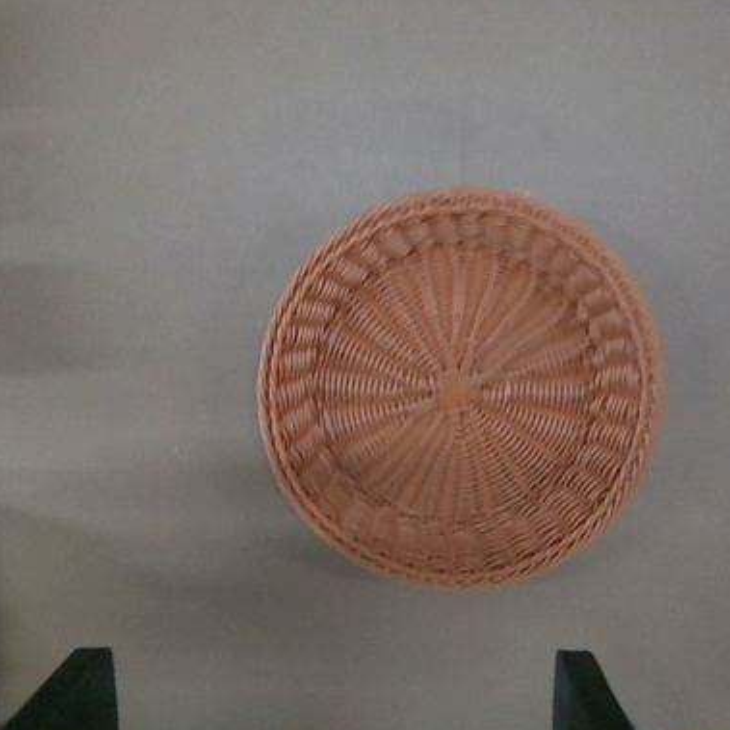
width (the basket) - 11.4 inches
